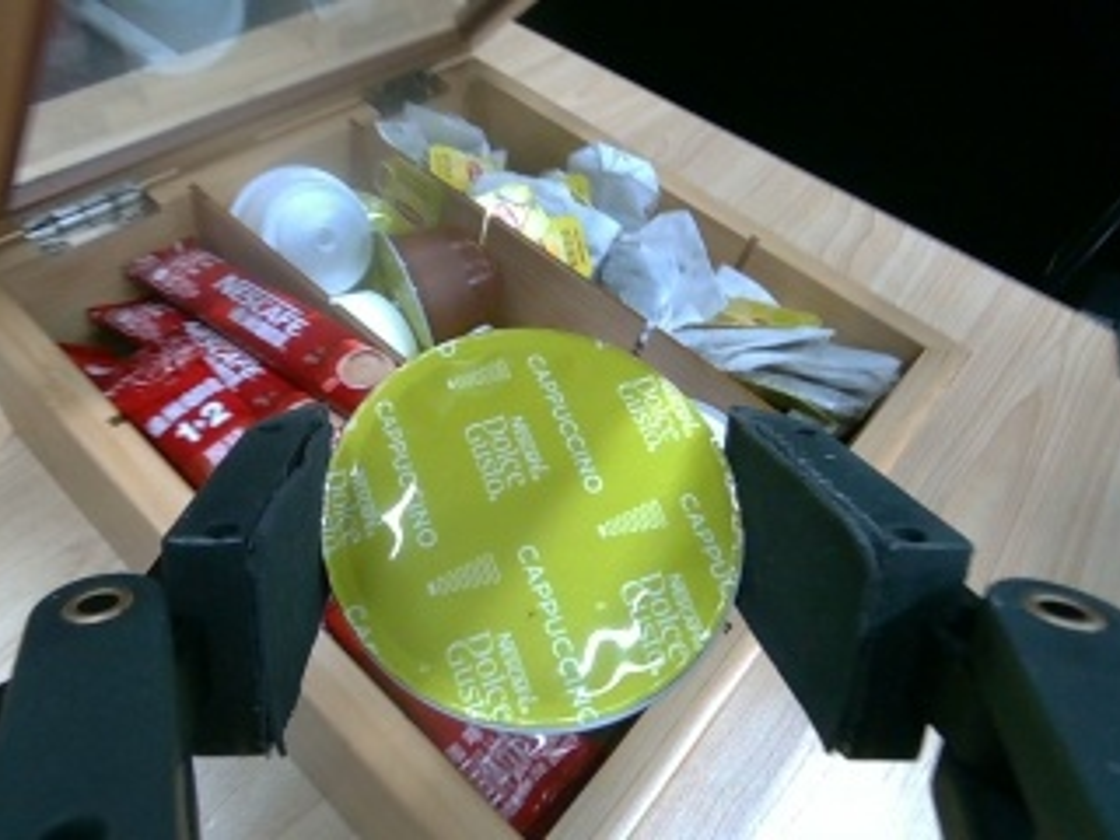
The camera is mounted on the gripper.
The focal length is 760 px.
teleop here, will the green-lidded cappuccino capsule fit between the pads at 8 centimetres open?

Yes

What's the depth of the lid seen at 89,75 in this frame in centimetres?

~18.2 centimetres

